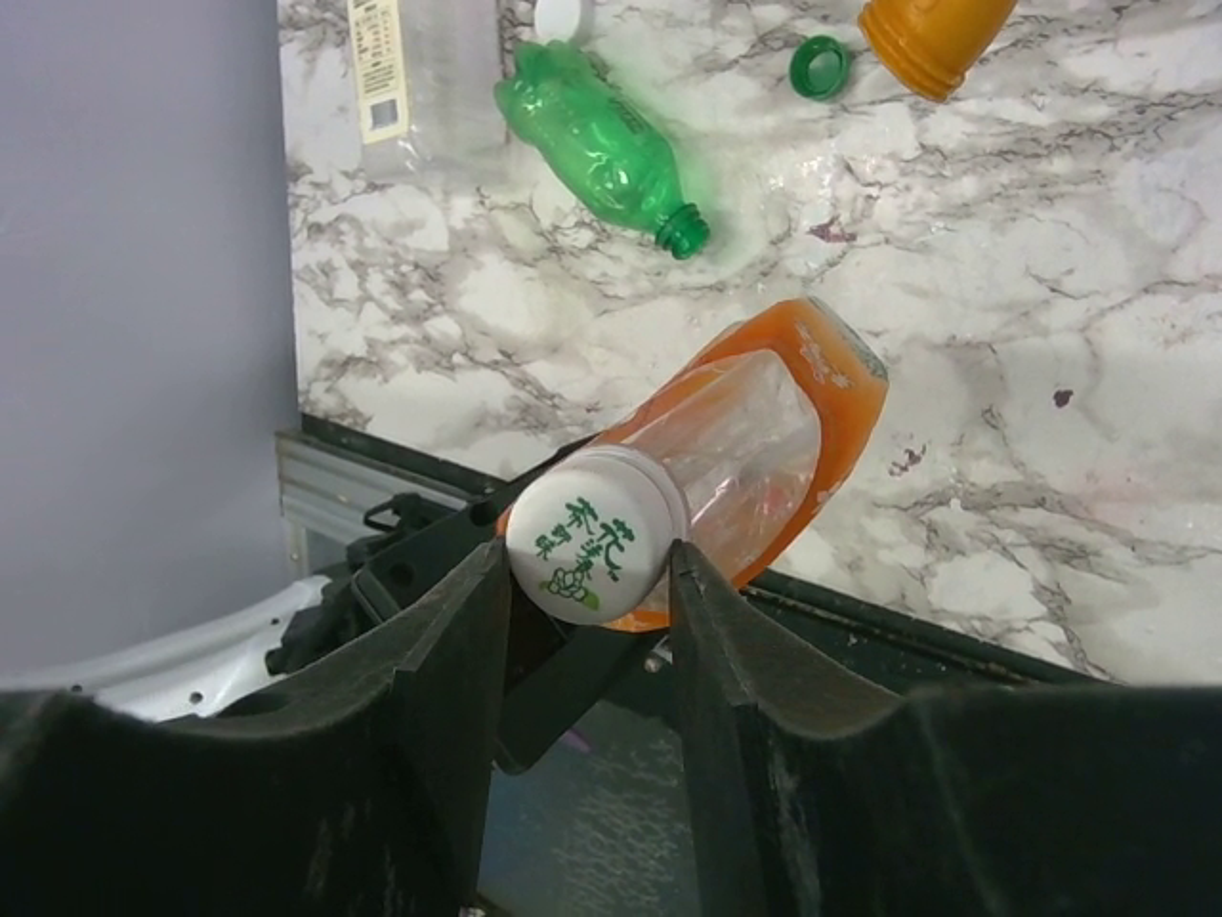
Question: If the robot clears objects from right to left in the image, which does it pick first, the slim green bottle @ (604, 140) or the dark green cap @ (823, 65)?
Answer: the dark green cap

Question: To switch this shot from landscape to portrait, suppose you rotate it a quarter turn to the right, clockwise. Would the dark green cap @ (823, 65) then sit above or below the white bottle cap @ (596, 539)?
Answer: below

